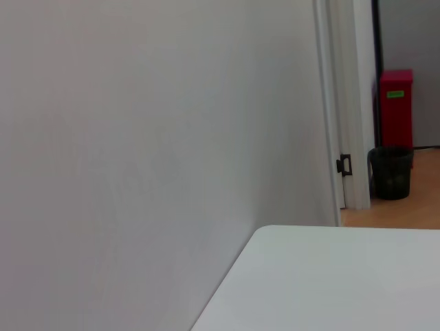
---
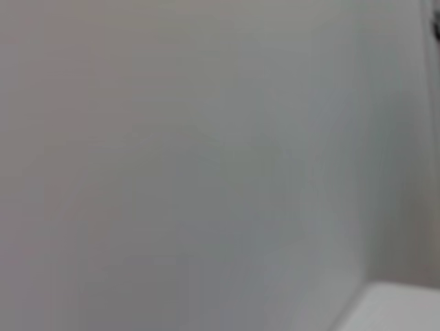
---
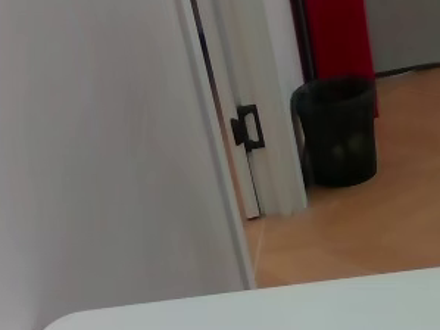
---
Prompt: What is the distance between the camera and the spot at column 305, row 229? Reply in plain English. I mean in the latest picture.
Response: The distance from the camera to the spot at column 305, row 229 is 241.3 centimetres.

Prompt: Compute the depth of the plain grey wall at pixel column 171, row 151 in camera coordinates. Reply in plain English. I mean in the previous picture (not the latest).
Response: The distance between the lens and the plain grey wall at pixel column 171, row 151 is 38.0 centimetres.

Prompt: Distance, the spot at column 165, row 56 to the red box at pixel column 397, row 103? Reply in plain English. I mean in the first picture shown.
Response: The actual distance between the spot at column 165, row 56 and the red box at pixel column 397, row 103 is close to 245.6 centimetres.

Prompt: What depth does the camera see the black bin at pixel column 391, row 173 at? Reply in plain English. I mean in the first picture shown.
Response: The camera sees the black bin at pixel column 391, row 173 at a depth of 237.2 centimetres.

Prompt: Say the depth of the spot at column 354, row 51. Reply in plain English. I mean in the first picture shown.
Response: From the lens, the spot at column 354, row 51 is about 214.0 centimetres away.

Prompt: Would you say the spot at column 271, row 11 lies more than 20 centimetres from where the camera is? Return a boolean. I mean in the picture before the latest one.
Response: True

